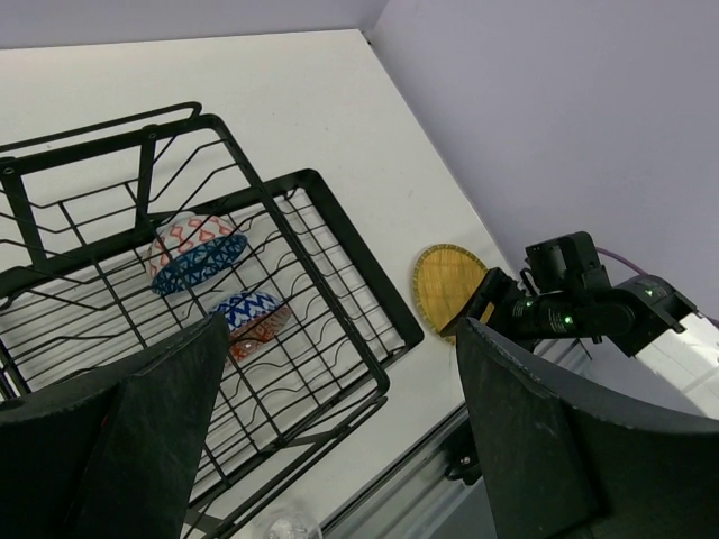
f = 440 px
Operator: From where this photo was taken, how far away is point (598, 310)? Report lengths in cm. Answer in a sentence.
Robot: Looking through the camera, point (598, 310) is about 45.3 centimetres away.
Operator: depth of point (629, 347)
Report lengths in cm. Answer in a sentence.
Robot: In camera coordinates, point (629, 347) has a depth of 43.6 centimetres.
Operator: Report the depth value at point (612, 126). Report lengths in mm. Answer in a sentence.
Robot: The depth of point (612, 126) is 658 millimetres.
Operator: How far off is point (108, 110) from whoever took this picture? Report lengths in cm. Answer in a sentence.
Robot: The estimated depth of point (108, 110) from the camera is 58.1 centimetres.
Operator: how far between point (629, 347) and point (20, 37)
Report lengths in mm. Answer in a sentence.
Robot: Going straight from point (629, 347) to point (20, 37) covers 796 millimetres.
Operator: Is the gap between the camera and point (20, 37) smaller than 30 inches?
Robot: yes
